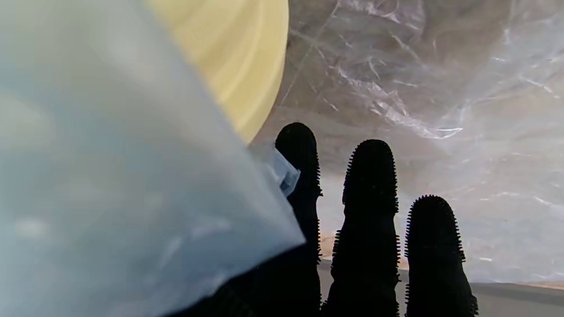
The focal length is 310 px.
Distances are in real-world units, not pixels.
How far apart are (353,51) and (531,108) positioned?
73 mm

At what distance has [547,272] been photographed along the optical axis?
261mm

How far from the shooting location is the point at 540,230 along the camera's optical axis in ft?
0.67

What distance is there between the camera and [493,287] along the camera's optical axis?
35.5 centimetres

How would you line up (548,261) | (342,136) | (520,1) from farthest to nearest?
(548,261) > (342,136) > (520,1)

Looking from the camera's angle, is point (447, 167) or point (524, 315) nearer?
point (447, 167)

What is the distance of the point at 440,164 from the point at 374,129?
46mm

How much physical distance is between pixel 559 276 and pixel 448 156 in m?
0.21

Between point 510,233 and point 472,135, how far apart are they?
0.406 feet

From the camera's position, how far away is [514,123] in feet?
0.42

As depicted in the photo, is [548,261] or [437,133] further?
[548,261]

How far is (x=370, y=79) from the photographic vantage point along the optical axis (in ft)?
0.41

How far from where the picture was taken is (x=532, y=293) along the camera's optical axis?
33.6 centimetres

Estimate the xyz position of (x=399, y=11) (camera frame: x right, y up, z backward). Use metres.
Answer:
(0.037, 0.046, -0.099)

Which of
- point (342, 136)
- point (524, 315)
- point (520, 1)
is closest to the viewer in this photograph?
point (520, 1)

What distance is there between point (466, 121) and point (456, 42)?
45mm

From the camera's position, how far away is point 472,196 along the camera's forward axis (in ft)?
0.61

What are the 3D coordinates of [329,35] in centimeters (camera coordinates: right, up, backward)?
(1.7, 4.4, -11.3)

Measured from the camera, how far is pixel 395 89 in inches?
5.07

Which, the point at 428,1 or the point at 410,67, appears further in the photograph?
the point at 410,67

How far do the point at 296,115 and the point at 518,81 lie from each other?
0.09 m

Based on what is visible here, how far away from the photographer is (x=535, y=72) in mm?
106

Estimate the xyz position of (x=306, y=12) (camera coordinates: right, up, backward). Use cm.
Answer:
(0.8, 5.0, -10.8)
